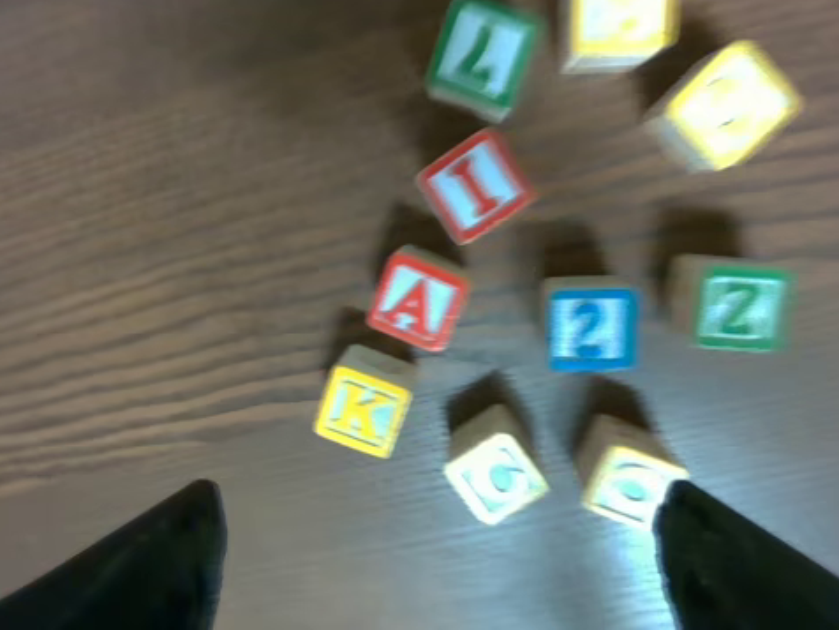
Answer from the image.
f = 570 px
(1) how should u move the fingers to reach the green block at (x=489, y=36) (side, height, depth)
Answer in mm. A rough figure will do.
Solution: 18 mm to the right / 71 mm up / 137 mm forward
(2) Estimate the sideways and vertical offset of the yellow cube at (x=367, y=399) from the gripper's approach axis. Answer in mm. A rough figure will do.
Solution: 25 mm to the left / 52 mm down
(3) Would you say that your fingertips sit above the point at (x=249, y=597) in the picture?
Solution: yes
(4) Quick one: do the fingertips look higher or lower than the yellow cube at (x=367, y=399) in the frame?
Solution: lower
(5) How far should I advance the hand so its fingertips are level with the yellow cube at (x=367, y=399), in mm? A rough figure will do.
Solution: 109 mm
